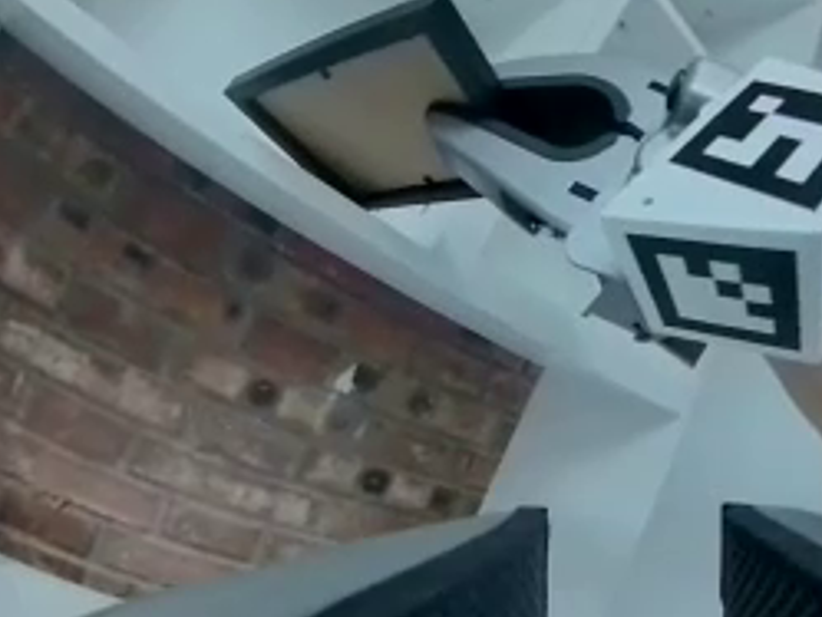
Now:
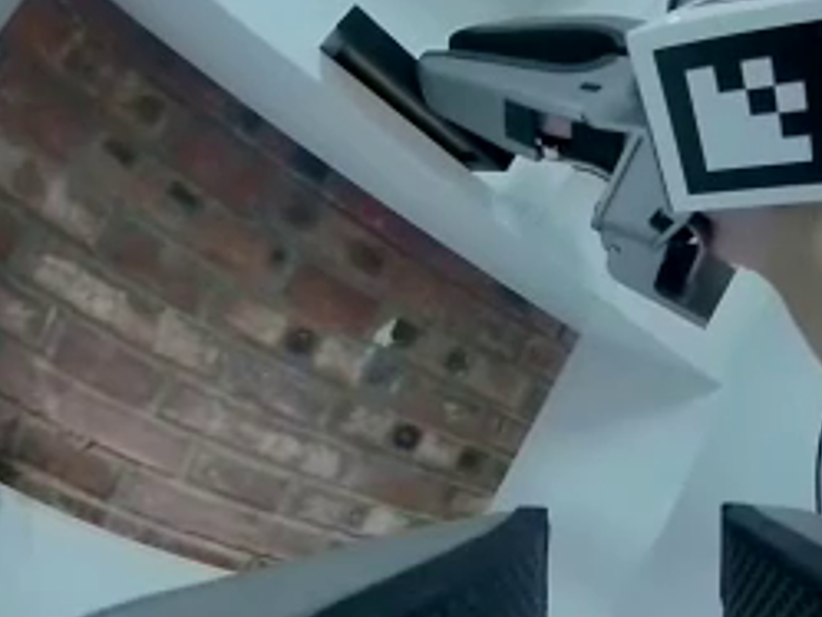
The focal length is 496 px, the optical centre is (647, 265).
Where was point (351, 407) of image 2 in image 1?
[318, 455]
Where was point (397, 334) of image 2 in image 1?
[358, 380]
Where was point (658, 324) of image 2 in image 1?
[618, 359]
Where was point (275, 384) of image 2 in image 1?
[240, 436]
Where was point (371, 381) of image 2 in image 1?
[335, 427]
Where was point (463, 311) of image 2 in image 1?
[423, 353]
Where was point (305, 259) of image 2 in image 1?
[261, 311]
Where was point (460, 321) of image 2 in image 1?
[421, 363]
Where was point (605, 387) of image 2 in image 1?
[571, 420]
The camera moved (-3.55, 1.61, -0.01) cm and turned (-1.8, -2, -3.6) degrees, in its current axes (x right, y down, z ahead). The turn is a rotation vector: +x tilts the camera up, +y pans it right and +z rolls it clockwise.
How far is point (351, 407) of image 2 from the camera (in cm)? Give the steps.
In image 1: (318, 455)
Lens distortion: too large to triangulate
Estimated depth ≈ 52.4 cm
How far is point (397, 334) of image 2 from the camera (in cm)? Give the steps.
In image 1: (358, 380)
Lens distortion: too large to triangulate
Estimated depth ≈ 55.5 cm
